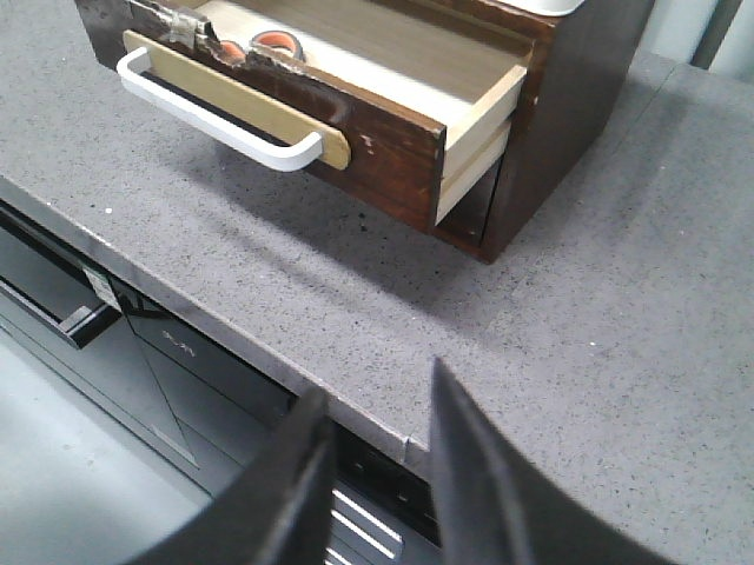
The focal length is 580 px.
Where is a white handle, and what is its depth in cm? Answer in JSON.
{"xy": [295, 158], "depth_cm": 33.9}
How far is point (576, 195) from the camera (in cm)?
55.2
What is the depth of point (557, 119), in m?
0.433
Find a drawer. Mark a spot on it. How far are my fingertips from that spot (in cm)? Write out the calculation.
Where the fingertips would meet: pixel (388, 427), depth ≈ 11.7 cm
Drawer: pixel (407, 88), depth ≈ 44.4 cm
Ahead = object depth - fingertip depth = 44.4 - 11.7 = 32.7 cm
Right of the fingertips ≈ 2.3 cm
Down from the fingertips ≈ -16.9 cm
Total distance = sqrt(ahead^2 + right^2 + down^2) = sqrt(32.7^2 + 2.3^2 + (-16.9)^2) = 36.9 cm
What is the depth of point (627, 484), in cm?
37.3
